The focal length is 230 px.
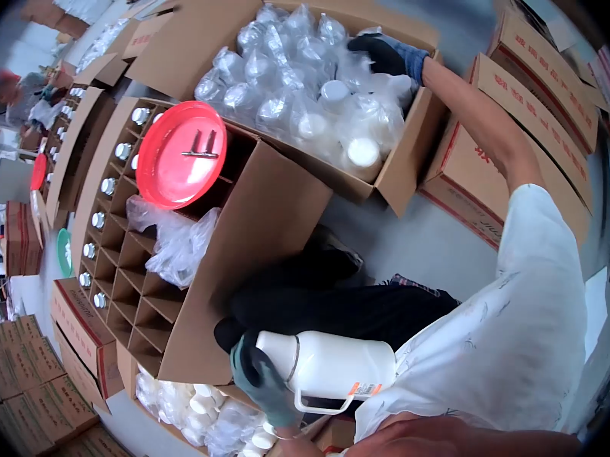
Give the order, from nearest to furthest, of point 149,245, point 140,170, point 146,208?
1. point 146,208
2. point 140,170
3. point 149,245

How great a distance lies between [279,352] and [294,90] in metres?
0.613

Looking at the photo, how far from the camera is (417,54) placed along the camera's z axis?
25.2 cm

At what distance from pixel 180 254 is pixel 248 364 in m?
0.262

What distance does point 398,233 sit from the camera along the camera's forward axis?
29.63 inches

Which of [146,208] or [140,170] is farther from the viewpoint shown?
[140,170]

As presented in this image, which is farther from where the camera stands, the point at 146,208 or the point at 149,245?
the point at 149,245

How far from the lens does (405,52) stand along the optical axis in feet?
0.869

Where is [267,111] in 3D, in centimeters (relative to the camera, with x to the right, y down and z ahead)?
(-10.0, -32.2, 57.9)

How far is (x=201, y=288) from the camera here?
17.01 inches

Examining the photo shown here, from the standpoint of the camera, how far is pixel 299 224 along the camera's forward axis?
1.671 feet

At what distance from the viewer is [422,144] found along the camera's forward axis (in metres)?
0.605

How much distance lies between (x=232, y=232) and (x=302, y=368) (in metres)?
0.275

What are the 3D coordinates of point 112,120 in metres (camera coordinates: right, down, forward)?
(-0.660, -0.374, 0.534)

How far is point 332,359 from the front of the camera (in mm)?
329

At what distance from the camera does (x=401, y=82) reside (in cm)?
53.4

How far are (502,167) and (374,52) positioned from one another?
0.909 ft

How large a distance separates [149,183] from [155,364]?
45.2cm

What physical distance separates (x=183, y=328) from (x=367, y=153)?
587mm

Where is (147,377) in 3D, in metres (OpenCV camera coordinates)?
(-0.646, 0.626, 0.656)

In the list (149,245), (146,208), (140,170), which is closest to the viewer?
(146,208)

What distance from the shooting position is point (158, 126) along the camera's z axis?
0.412 meters
